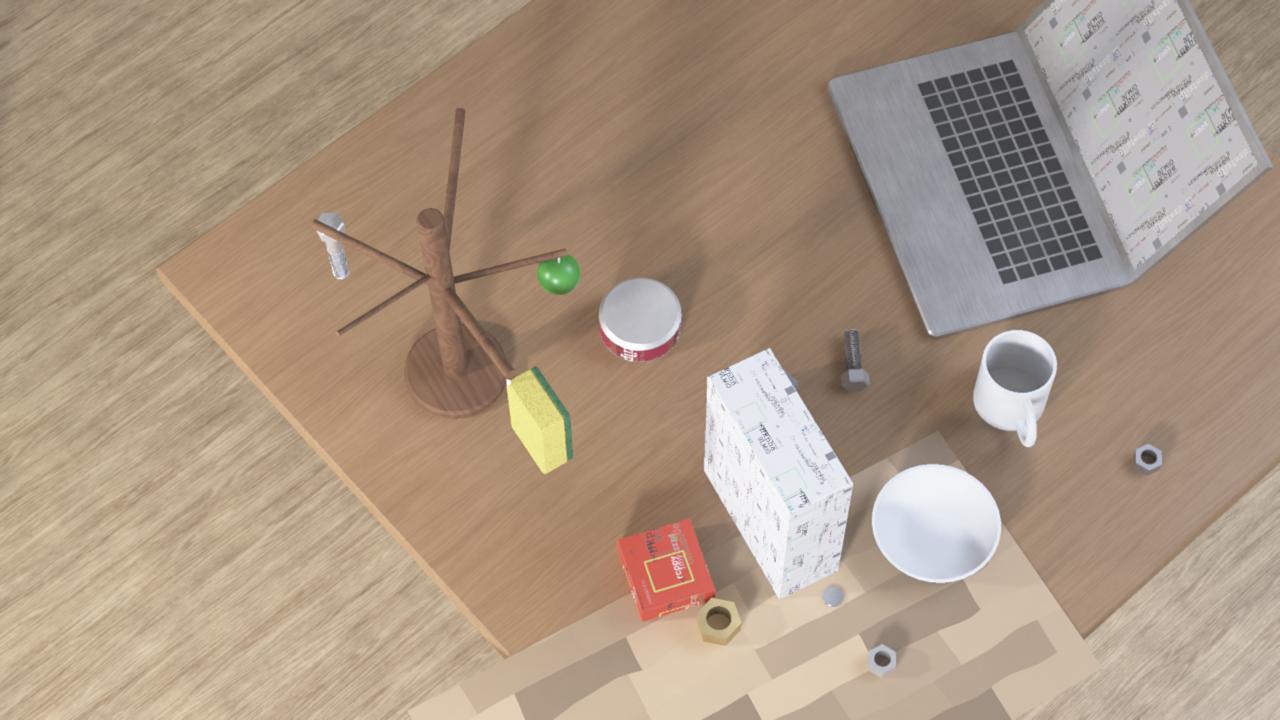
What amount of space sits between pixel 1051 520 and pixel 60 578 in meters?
1.421

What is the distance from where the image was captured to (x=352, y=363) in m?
2.403

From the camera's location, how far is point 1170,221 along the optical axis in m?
2.385

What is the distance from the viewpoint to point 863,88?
2.541 meters

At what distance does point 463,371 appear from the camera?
2372 millimetres

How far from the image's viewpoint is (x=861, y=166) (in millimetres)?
2496

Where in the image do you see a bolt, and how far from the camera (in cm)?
(853,364), 237.6 cm

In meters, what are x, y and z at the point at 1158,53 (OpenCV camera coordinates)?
(0.537, -0.317, 2.405)

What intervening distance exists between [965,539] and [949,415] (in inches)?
5.49

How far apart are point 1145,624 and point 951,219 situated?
83.7 centimetres

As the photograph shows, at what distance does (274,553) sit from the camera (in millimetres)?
3107

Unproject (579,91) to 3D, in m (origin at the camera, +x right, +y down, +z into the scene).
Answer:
(-0.067, -0.295, 2.557)

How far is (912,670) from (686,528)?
25.9cm

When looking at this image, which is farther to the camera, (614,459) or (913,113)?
(913,113)

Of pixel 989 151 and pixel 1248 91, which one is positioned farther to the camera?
pixel 1248 91

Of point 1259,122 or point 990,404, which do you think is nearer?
point 990,404

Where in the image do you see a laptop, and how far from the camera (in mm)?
(1048, 157), 2498 mm

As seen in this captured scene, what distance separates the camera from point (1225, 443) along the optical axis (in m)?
2.352

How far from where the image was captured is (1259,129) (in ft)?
11.173
